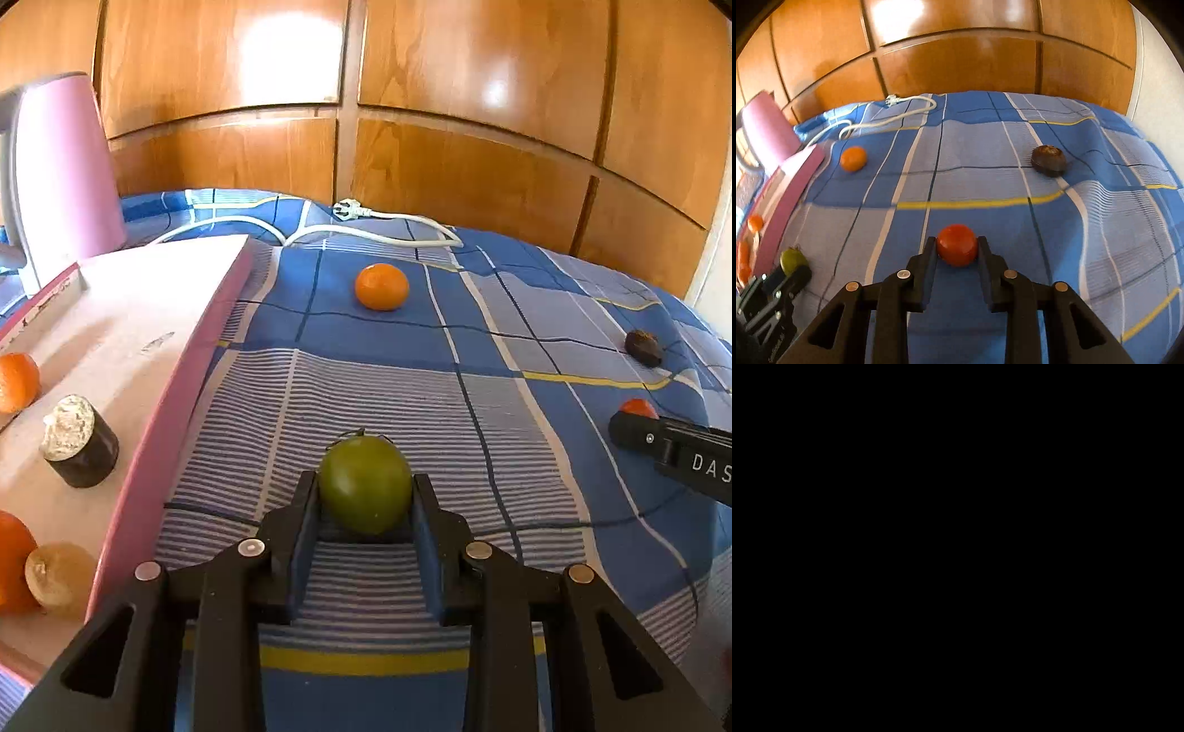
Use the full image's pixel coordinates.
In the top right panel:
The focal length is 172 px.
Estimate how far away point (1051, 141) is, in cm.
20.6
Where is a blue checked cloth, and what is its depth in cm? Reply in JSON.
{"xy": [988, 179], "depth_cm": 17.1}
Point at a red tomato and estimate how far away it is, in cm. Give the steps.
Pixel: (957, 244)
Opposite edges: (957, 223), (957, 267)
Size in the image = 267 − 223 = 44 px
Actual size ≈ 2.9 cm
Distance = focal length × actual size ÷ size in the image = 172 × 2.9 ÷ 44 = 11.3 cm
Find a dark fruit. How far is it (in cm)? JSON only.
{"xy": [1048, 160], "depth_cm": 15.7}
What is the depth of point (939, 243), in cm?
11.1
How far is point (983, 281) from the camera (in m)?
0.084
